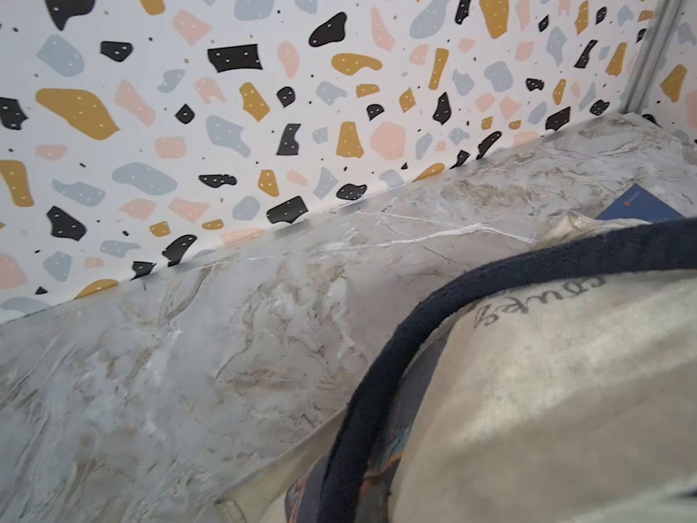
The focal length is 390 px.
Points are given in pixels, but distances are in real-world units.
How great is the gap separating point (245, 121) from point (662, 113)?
719 mm

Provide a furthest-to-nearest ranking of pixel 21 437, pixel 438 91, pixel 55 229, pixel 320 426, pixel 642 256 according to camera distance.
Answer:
pixel 438 91 > pixel 55 229 > pixel 21 437 > pixel 320 426 > pixel 642 256

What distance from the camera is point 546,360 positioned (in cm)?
9.1

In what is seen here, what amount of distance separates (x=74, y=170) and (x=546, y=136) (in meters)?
0.691

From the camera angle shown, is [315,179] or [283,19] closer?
[283,19]

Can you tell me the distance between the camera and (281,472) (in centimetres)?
33.5

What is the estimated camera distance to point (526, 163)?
1.973ft

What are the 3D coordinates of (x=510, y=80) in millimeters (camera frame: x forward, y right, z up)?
(589, 251, 260)

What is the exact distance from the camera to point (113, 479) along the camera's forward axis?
1.188 feet

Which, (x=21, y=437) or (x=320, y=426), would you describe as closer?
(x=320, y=426)

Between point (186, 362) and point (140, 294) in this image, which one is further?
point (140, 294)

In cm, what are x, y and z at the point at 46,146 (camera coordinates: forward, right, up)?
(43.8, -29.1, 10.4)

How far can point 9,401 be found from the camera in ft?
1.416

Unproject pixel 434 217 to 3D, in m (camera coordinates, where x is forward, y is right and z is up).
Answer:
(0.543, 0.124, 0.056)

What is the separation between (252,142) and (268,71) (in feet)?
0.262

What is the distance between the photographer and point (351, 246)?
0.523m

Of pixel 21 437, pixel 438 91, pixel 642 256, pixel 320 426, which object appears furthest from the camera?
pixel 438 91

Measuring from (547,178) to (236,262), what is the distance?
466 mm

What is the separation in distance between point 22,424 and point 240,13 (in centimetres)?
43.1

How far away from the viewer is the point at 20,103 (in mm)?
412

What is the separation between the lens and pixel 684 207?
0.495 meters

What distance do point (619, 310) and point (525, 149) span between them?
2.128 ft

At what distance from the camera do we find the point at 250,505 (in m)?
0.318
